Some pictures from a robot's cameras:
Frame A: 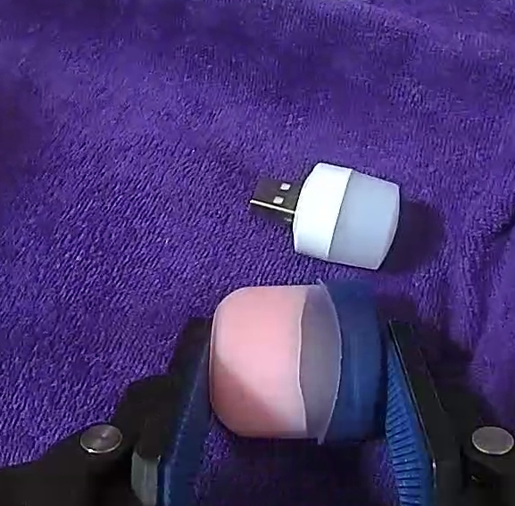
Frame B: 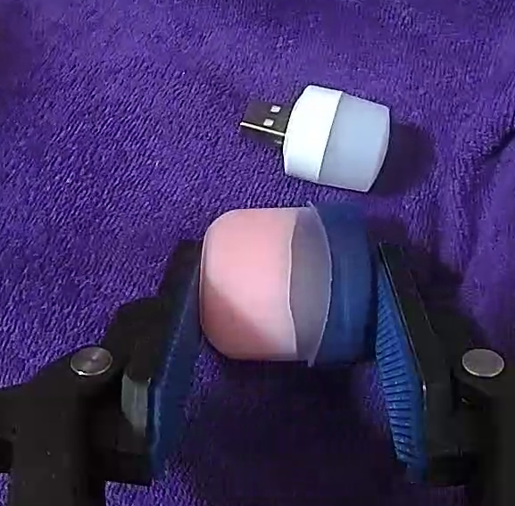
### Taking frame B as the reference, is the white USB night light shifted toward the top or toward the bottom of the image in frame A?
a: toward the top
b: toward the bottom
b

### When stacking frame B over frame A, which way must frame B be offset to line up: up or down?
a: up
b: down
b

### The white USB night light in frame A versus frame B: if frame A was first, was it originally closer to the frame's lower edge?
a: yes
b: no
a

